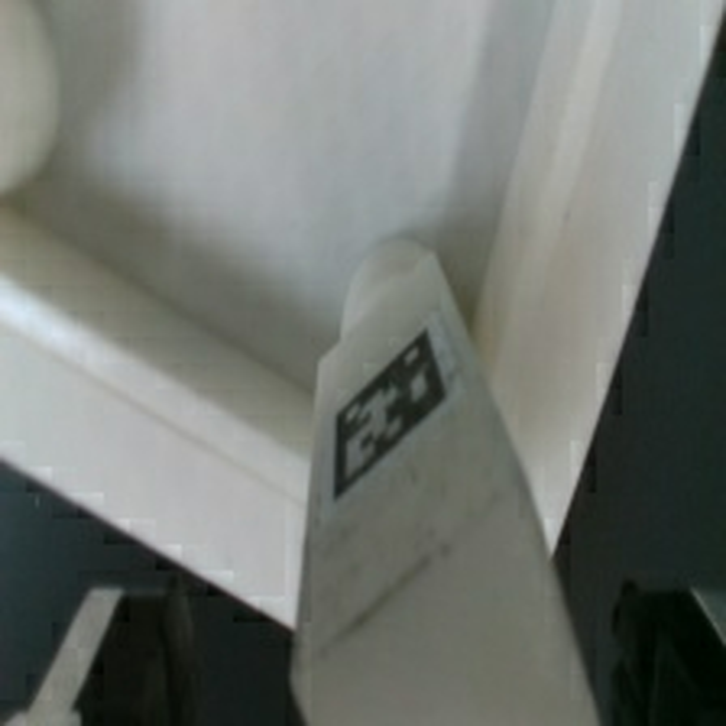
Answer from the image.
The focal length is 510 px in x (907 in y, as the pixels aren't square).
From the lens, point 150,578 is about 0.162 metres away.
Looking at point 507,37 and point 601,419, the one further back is point 601,419.
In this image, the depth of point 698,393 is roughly 0.156 metres.
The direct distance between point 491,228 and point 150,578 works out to 0.121 metres.
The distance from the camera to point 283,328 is 0.147 metres.
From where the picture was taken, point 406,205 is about 0.141 metres away.
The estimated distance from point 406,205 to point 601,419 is 0.071 metres.
